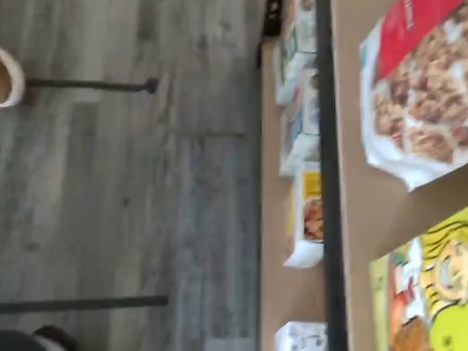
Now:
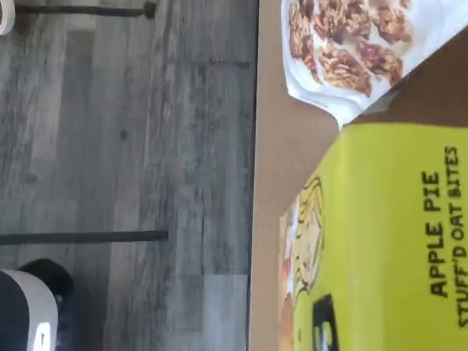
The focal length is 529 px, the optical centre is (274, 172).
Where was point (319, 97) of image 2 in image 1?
[398, 165]
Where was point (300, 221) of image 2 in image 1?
[427, 258]
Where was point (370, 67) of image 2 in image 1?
[458, 142]
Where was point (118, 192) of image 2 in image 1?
[119, 258]
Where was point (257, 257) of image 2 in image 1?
[354, 296]
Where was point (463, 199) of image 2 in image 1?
out of view
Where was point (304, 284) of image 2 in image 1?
[452, 301]
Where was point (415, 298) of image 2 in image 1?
out of view
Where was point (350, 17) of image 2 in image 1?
[449, 106]
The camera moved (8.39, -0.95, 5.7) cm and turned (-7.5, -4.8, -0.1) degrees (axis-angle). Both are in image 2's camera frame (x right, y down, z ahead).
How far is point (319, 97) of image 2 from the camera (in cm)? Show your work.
Match in image 1: (398, 165)
Lens distortion: small
Without the rotation = (398, 165) rotated by (7.5, 4.8, 0.1) degrees = (448, 94)
Disparity in x = 448 − 319 = 129 px
Pixels from centre = 448 − 274 = 174 px
Depth = (focal length × move right − pixels from centre × move ahead) / disparity = (529 × 8.39 − 174 × 5.7) / 129 = (4438.31 − 991.8) / 129 = 3446.51 / 129 = 26.7 cm
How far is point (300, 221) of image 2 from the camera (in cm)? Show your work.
Match in image 1: (427, 258)
Lens distortion: small
Without the rotation = (427, 258) rotated by (7.5, 4.8, 0.1) degrees = (474, 190)
Disparity in x = 474 − 300 = 174 px
Pixels from centre = 474 − 274 = 200 px
Depth = (focal length × move right − pixels from centre × move ahead) / disparity = (529 × 8.39 − 200 × 5.7) / 174 = (4438.31 − 1140) / 174 = 3298.31 / 174 = 19.0 cm
